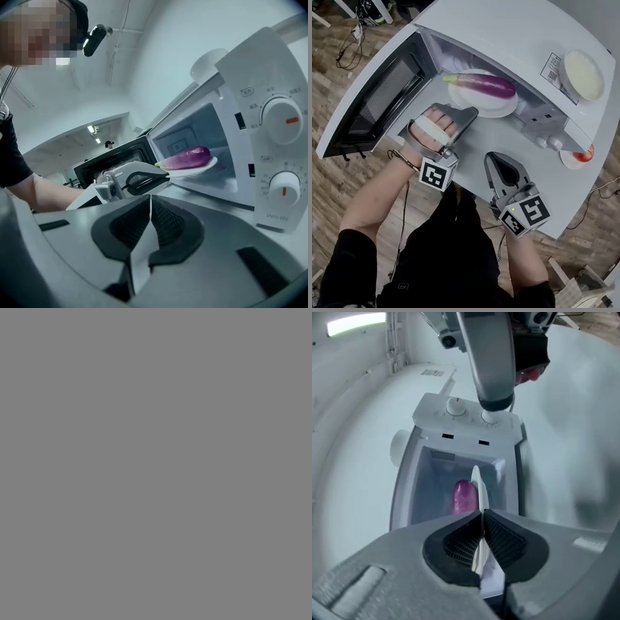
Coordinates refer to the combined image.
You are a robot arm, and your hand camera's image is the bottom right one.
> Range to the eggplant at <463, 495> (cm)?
roughly 16.1 centimeters
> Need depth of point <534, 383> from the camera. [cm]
roughly 17.9 centimeters
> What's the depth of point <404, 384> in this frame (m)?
roughly 1.756 meters
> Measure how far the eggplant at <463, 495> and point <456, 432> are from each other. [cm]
roughly 12.7 centimeters
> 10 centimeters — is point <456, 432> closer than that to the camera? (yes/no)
no
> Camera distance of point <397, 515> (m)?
roughly 0.153 meters
